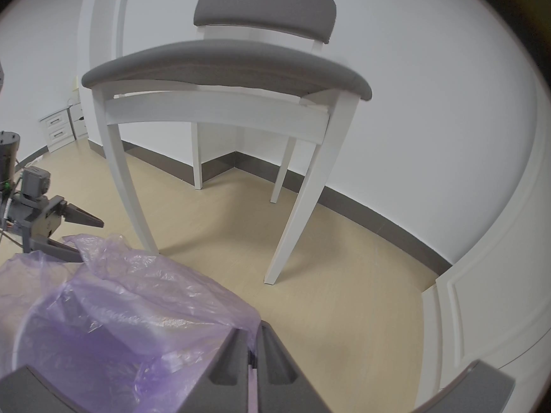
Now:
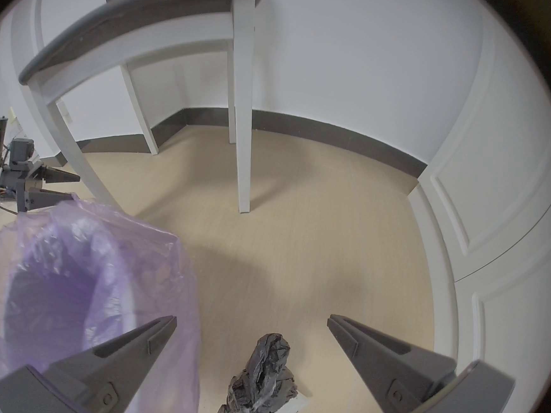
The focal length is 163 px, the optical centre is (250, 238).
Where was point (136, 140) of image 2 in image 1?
[184, 169]
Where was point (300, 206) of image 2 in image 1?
[321, 290]
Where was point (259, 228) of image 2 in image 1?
[278, 304]
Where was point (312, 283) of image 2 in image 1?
[311, 369]
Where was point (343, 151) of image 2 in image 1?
[373, 235]
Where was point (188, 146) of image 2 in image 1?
[231, 192]
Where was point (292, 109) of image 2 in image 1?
[337, 184]
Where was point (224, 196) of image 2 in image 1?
[253, 260]
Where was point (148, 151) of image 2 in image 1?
[192, 184]
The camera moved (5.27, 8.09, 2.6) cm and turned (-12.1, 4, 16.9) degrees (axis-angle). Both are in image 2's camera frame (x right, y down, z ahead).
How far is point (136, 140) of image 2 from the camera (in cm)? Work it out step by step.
Match in image 1: (184, 169)
Lens distortion: too large to triangulate
Depth by eye ≈ 53.6 cm
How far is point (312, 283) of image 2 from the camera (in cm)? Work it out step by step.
Match in image 1: (311, 369)
Lens distortion: too large to triangulate
Depth by eye ≈ 32.5 cm
